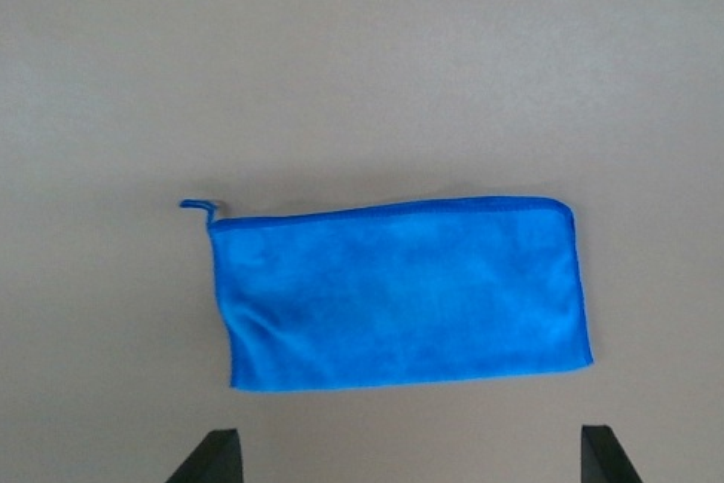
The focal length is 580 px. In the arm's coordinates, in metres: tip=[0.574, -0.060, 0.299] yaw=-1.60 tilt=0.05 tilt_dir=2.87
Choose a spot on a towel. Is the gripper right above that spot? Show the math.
Towel: at (402, 297)
Spot straight below the gripper: (436, 243)
Error right in the image: about -0.029 m
Error up in the image: about -0.045 m
Image right, in the arm's axes = (cos(yaw), sin(yaw)) = (cos(-1.60), sin(-1.60)) = (-0.029, -1.000)
Image up, in the arm's axes = (-sin(yaw), cos(yaw)) = (1.000, -0.029)
Move = error right * image right + error up * image up = -0.029 * (-0.029, -1.000) + (-0.045) * (1.000, -0.029) = (-0.044, 0.030) m
Target = tip + move = (0.574, -0.060) + (-0.044, 0.030) = (0.530, -0.030) m
Distance to move = sqrt((-0.044)^2 + 0.030^2) = 0.053 m
Lined up (within 0.02 m)? 0.053 >= 0.02, so no
